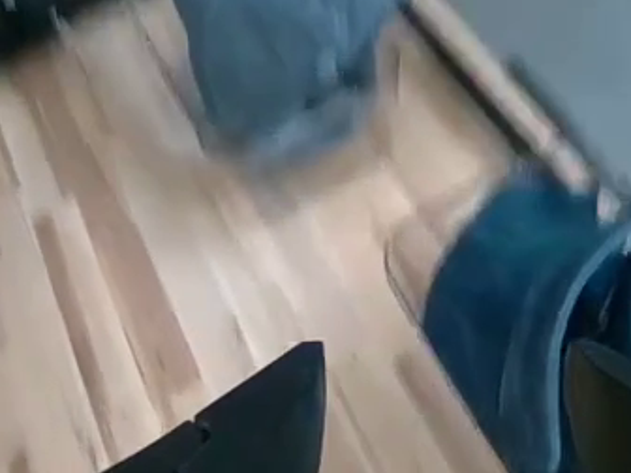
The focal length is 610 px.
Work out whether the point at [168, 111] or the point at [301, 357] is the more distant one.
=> point at [168, 111]
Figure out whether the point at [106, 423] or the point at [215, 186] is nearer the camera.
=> point at [106, 423]
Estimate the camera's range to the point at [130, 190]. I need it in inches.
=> 23
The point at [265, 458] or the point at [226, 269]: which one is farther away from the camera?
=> point at [226, 269]
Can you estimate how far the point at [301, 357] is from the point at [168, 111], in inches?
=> 23
